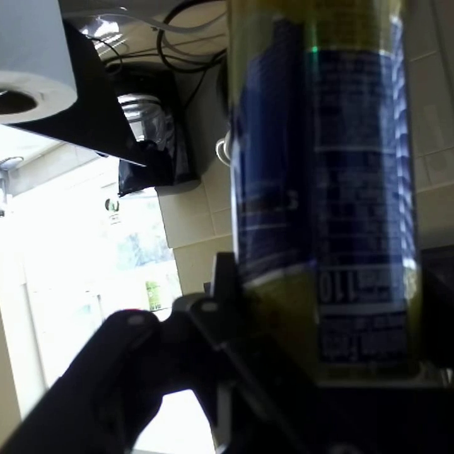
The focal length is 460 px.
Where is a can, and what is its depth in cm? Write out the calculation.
Pixel: (322, 181)
Edges: (233, 195), (412, 183)
Apparent size = √((412 - 233)² + (195 - 183)²) = 179 px
Real size ≈ 5.0 cm
Depth = focal length · real size / apparent size = 460 · 5.0 / 179 = 12.8 cm
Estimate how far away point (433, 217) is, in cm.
74.8
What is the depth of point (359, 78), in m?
0.122
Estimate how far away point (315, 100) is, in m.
0.122
